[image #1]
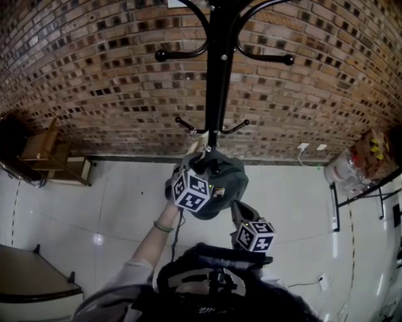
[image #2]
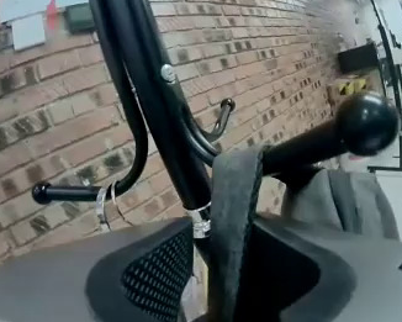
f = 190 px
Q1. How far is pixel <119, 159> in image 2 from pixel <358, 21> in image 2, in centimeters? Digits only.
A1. 354.9

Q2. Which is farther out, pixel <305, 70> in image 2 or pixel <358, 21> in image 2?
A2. pixel <358, 21> in image 2

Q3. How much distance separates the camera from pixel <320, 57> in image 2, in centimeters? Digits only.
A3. 125.5

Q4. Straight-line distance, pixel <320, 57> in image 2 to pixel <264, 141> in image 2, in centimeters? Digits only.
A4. 113.9

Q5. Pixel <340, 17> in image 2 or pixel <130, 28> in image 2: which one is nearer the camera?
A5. pixel <130, 28> in image 2

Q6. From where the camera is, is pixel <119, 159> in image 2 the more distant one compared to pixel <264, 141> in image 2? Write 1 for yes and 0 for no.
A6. 0

